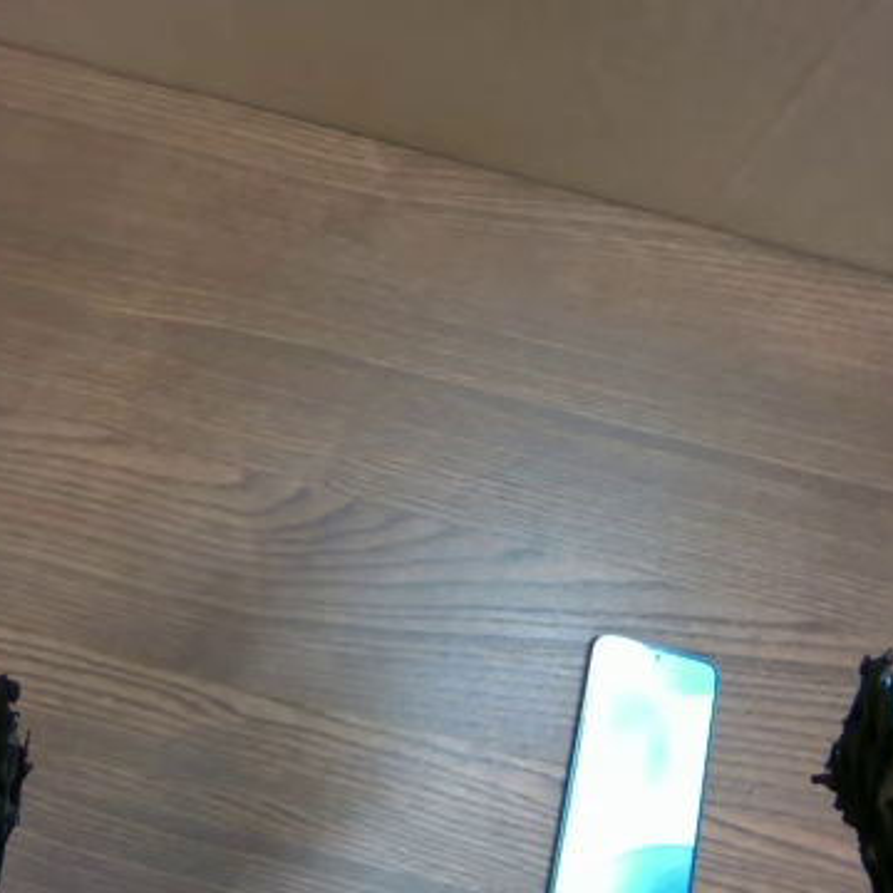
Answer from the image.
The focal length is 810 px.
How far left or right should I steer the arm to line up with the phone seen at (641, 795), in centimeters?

13.1 right

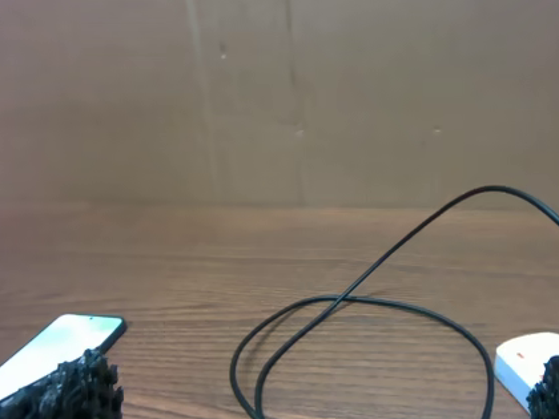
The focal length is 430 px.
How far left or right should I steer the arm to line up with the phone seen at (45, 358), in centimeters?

25.1 left

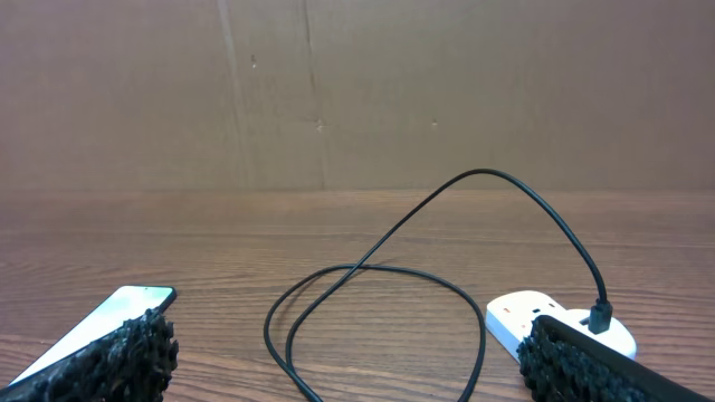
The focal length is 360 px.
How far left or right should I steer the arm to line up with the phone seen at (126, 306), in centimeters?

24.9 left

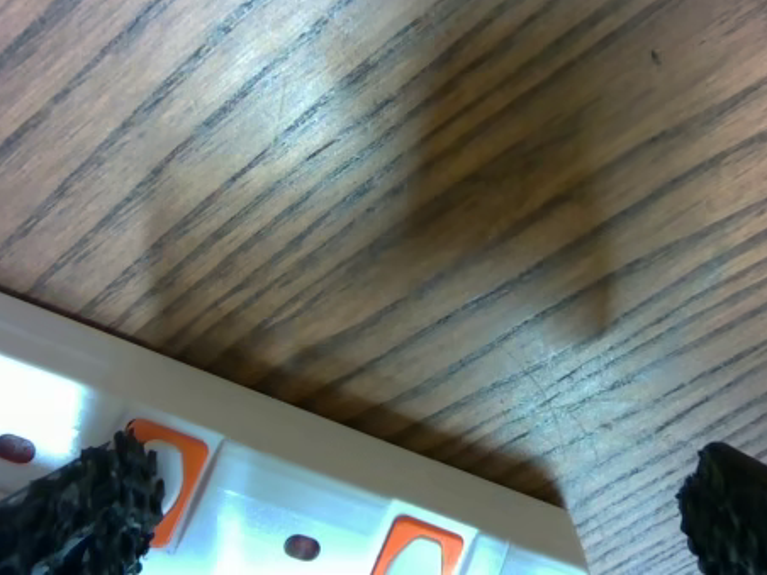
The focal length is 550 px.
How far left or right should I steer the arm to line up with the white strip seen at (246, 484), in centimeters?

3.4 left

